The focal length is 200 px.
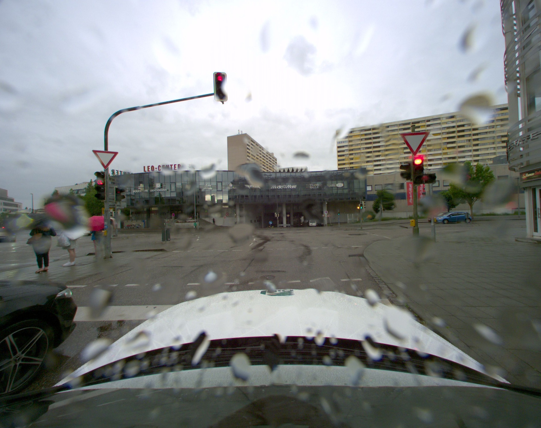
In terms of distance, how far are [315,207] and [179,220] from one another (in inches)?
1351

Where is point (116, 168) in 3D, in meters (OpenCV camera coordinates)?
(-6.51, -1.80, 8.35)

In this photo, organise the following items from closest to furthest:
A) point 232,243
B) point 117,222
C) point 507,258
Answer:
point 507,258 < point 117,222 < point 232,243

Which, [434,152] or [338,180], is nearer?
[434,152]

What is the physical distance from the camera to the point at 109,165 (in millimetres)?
7977

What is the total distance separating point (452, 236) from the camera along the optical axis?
37.4 feet

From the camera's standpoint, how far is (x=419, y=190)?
4300 cm

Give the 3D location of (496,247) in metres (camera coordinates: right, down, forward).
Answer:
(8.35, 1.27, 7.60)

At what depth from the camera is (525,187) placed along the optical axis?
9.17m

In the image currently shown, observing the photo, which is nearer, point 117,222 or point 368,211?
point 117,222

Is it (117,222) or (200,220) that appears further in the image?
(200,220)

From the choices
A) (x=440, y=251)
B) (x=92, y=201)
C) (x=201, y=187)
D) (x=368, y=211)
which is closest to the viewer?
(x=440, y=251)

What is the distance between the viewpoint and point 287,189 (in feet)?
155

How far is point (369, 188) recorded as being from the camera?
51988mm

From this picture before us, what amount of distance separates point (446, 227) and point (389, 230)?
5468 millimetres

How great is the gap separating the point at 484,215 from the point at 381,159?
147 ft

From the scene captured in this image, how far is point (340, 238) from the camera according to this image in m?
13.3

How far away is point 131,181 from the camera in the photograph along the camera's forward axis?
334 inches

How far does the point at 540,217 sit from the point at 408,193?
39.4 m

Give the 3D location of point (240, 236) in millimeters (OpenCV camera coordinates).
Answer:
(-2927, 2056, 17733)

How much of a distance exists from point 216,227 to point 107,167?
37905mm

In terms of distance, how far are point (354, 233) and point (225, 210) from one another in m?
36.9

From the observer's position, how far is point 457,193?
111ft
